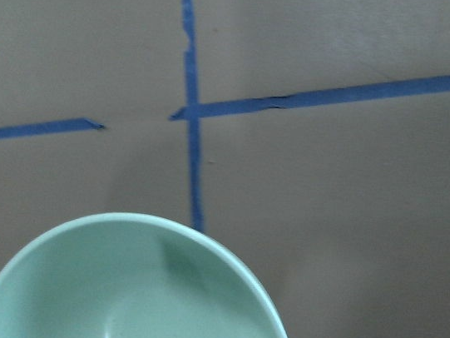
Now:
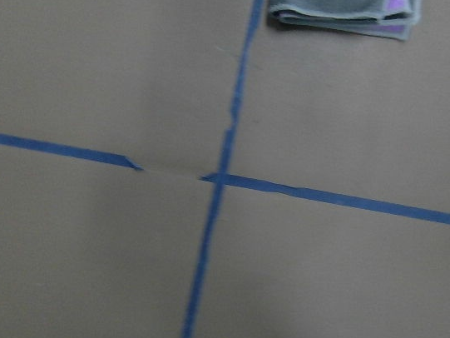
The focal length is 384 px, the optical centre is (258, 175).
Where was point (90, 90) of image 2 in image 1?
[36, 58]
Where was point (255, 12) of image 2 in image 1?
out of view
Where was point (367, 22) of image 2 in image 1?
out of view
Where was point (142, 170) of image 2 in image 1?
[104, 128]
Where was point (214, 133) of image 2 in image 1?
[173, 60]
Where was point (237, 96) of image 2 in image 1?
[189, 8]
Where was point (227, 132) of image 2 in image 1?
[186, 54]
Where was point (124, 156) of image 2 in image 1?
[83, 119]
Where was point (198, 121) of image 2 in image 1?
[152, 53]
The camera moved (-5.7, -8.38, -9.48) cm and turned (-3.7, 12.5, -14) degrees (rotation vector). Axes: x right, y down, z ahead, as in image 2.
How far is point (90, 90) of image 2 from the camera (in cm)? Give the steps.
In image 1: (36, 58)
Lens distortion: small
Without the rotation = (36, 58) rotated by (3.7, -12.5, 14) degrees = (-54, -64)
Parallax in y = -64 − 90 = -154 px
Pixels from centre = -64 − 175 = -239 px
Depth = (focal length × move down − pixels from centre × move ahead) / parallax = (384 × (-8.38) − (-239) × (-9.48)) / (-154) = (-3217.92 − 2265.72) / (-154) = -5483.64 / (-154) = 35.6 cm
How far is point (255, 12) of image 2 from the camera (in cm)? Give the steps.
In image 1: out of view, so can't triangulate
Depth ≈ 35.7 cm
